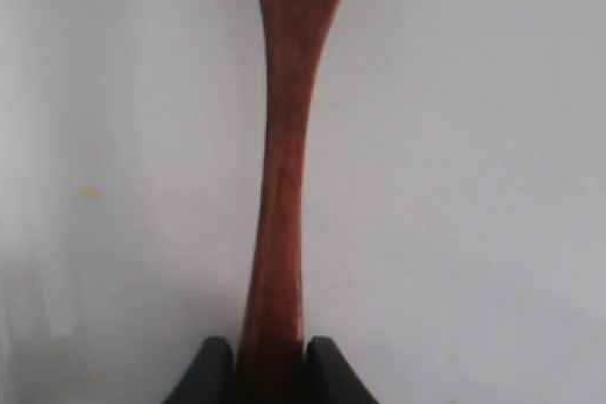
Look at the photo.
TCP to the wooden spoon along tool axis (centimeters) = 1.9
vertical aim offset for the wooden spoon, gripper frame (centimeters) = up by 7.4
fingertip-to-wooden spoon lateral offset (centimeters) = right by 0.6
